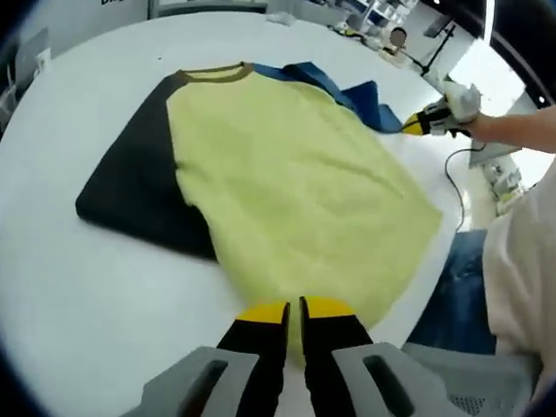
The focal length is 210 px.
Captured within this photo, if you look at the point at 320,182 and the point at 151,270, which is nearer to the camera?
the point at 151,270

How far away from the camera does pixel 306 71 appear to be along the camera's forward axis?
30.0 cm

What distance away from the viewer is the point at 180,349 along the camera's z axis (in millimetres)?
116

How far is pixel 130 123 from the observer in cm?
19.2

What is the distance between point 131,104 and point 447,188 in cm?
58.0

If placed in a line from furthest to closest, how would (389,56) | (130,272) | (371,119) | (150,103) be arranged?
(389,56)
(371,119)
(150,103)
(130,272)

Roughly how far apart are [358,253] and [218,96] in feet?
0.872

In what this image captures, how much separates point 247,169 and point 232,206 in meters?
0.046

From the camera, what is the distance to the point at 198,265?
15.2 cm

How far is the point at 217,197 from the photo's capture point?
17.9 centimetres

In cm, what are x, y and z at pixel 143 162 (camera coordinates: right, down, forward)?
(-13.7, -4.5, 17.4)

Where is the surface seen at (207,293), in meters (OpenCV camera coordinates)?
(-0.054, 0.065, 0.143)

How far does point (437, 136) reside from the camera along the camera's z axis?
456 mm

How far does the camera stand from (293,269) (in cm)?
17.0

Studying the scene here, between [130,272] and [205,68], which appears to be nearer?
[130,272]

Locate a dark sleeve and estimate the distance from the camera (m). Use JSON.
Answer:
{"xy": [138, 183], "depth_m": 0.163}

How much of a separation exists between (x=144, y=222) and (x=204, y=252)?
0.060 m

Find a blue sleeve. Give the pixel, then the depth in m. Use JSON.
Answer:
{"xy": [366, 95], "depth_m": 0.332}

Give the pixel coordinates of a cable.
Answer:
(449,177)

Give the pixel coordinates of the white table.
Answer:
(93,290)

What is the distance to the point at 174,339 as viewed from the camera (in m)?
0.118
